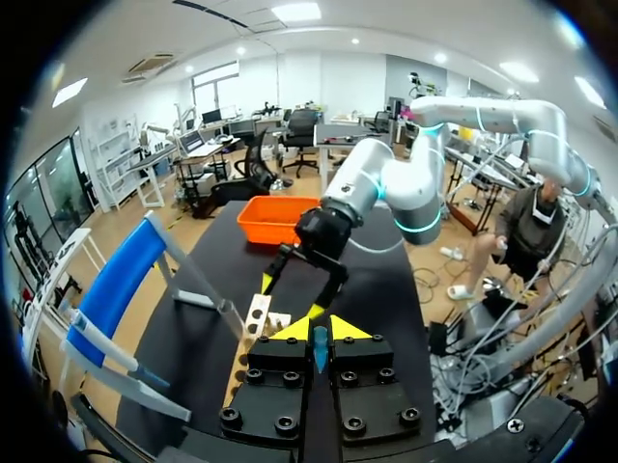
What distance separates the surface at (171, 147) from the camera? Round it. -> The distance from the camera to the surface at (171, 147) is 2.4 m.
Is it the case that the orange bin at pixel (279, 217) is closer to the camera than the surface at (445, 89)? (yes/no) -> Yes.
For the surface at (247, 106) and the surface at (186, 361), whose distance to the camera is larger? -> In terms of distance to the camera, between the surface at (247, 106) and the surface at (186, 361) the larger belongs to the surface at (247, 106).
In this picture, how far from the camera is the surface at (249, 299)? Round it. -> Measured from the camera, the surface at (249, 299) is 0.5 m away.
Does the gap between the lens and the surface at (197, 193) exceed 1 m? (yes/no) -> Yes.
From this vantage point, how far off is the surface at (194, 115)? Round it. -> The surface at (194, 115) appears at a camera distance of 2.3 m.
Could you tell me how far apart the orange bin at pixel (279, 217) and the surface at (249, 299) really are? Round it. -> The segment joining the orange bin at pixel (279, 217) and the surface at (249, 299) has a length of 0.3 m.
